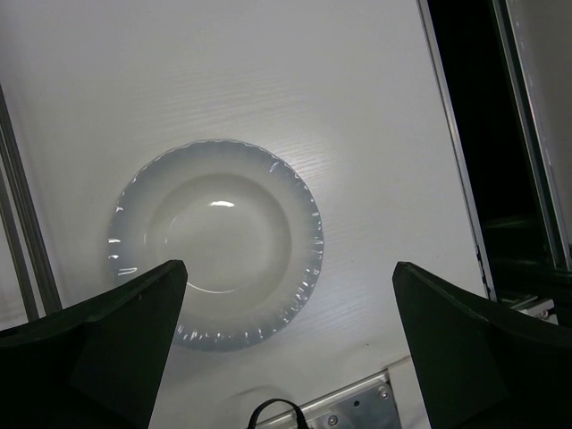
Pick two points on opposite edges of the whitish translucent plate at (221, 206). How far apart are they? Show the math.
True span ≈ 18.3 cm
Opposite edges: (144, 167), (295, 315)
Apparent span = √((295 - 144)² + (315 - 167)²) = 211 px
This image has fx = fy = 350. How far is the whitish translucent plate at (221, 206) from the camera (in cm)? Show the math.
Depth = focal length × true span / apparent span = 350 × 18.3 / 211 = 30.4 cm
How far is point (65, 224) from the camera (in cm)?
29.8
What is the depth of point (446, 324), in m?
0.100
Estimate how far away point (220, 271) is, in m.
0.331
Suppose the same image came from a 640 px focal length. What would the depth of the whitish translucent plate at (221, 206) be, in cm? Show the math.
Depth = focal length × true span / apparent span = 640 × 18.3 / 211 = 55.5 cm
